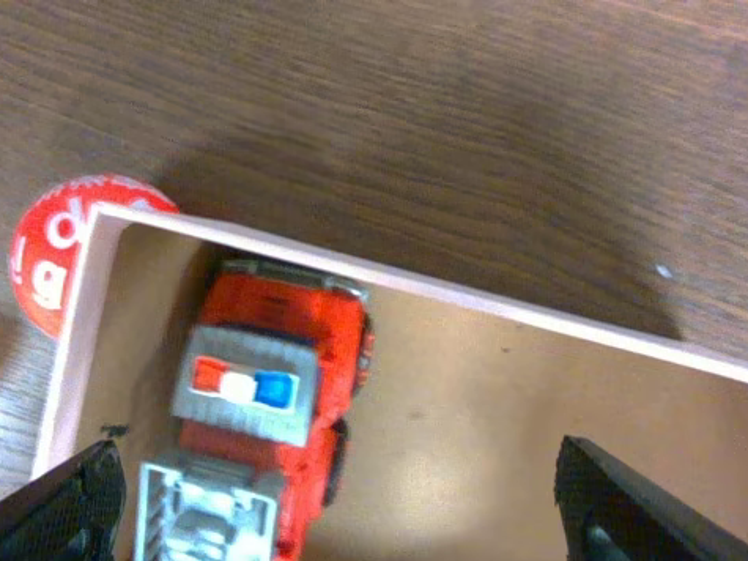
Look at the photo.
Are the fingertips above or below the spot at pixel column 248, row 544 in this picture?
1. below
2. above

2. above

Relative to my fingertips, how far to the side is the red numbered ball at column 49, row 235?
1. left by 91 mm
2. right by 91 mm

1. left by 91 mm

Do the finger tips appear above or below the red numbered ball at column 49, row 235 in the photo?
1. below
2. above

1. below

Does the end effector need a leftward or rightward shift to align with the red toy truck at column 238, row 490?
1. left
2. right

1. left

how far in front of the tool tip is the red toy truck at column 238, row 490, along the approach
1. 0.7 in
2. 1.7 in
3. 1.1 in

3. 1.1 in

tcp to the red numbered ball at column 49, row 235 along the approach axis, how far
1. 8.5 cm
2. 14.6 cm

1. 8.5 cm

